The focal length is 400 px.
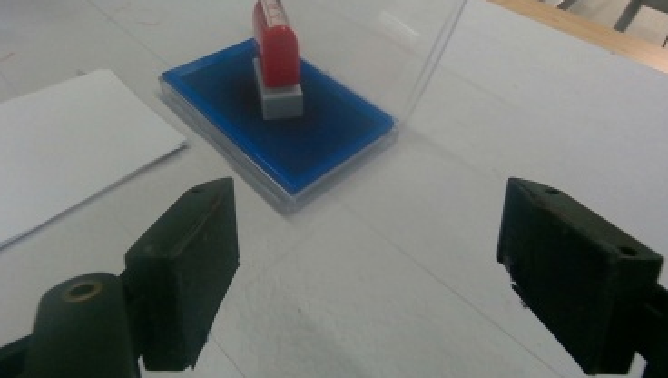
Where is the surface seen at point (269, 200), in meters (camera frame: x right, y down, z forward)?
(-0.035, 0.006, 0.214)

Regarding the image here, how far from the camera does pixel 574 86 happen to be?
0.31 metres

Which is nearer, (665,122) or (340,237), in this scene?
(340,237)

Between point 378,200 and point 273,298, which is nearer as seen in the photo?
point 273,298

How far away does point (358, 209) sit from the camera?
0.705 ft

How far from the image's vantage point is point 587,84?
0.31 metres

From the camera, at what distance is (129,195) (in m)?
0.21

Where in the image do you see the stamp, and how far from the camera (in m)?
(275, 57), 0.207 m

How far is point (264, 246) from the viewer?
19.6 centimetres

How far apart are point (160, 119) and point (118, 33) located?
123 mm

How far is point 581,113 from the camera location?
0.28 meters

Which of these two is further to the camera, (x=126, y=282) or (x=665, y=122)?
(x=665, y=122)

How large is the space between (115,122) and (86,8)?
6.70 inches

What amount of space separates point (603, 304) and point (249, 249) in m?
0.15

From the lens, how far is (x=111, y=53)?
0.965 feet

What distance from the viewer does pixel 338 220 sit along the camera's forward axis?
209 millimetres

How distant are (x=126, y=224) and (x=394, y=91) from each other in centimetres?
19.1

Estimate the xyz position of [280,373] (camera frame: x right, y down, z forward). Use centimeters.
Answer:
(-2.2, 7.4, 16.0)
